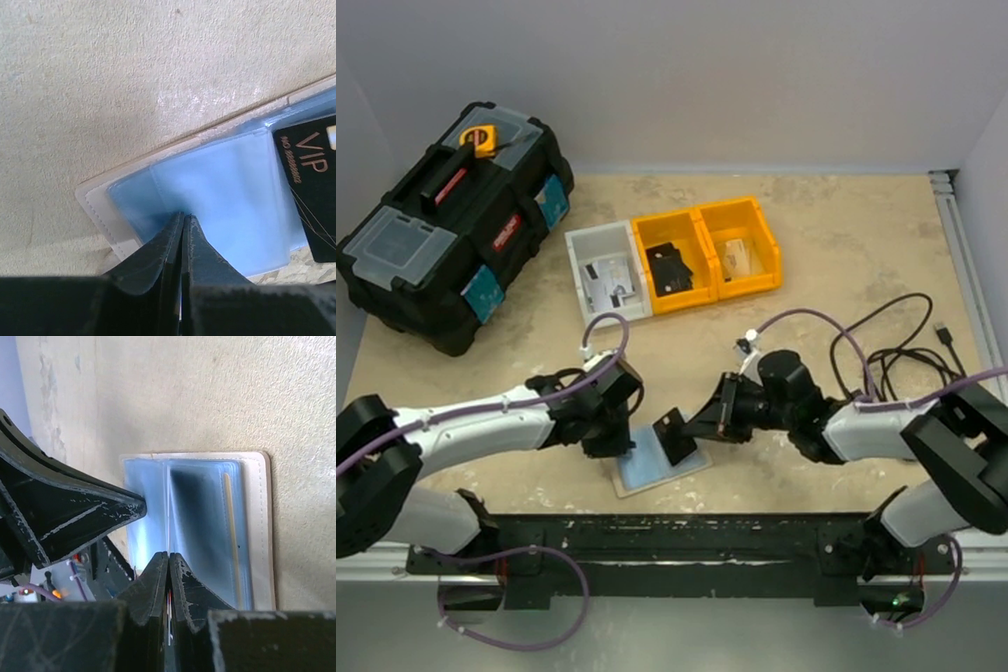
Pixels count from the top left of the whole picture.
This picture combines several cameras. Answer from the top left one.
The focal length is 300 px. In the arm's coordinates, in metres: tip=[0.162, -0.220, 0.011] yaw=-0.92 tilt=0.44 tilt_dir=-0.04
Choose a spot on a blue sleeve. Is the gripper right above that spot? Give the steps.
Blue sleeve: at (213, 182)
Going straight down, the gripper lands at: (181, 213)
Offset right in the image ≈ 0.015 m
Offset up in the image ≈ 0.019 m
Image right, in the arm's axes = (cos(yaw), sin(yaw)) = (cos(-0.92), sin(-0.92)) = (0.606, -0.796)
Image up, in the arm's axes = (-sin(yaw), cos(yaw)) = (0.796, 0.606)
Move = offset right × image right + offset up × image up = 0.015 × (0.606, -0.796) + 0.019 × (0.796, 0.606) = (0.024, 0.000) m
New position = tip + move = (0.162, -0.220) + (0.024, 0.000) = (0.186, -0.220) m
Distance to move = √(0.024² + 0.000²) = 0.024 m
Lined up (within 0.02 m)? 0.024 ≥ 0.02, so no
